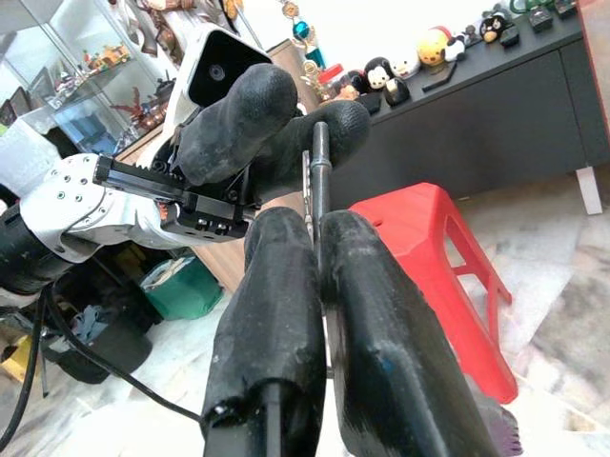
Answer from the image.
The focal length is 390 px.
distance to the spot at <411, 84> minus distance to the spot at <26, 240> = 88.6 cm
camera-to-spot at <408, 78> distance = 119.9 cm
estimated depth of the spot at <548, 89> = 84.7 cm
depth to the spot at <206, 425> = 6.0 cm
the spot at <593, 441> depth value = 70.3 cm
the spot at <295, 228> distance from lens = 8.4 cm
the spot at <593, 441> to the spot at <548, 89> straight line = 71.6 cm
